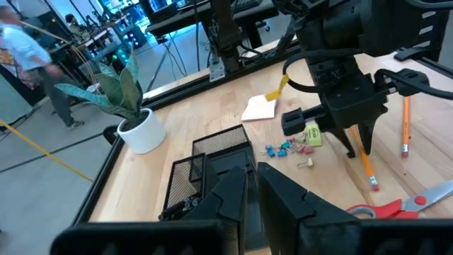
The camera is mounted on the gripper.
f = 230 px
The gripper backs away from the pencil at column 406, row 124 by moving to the left.
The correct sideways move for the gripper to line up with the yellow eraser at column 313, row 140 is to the right.
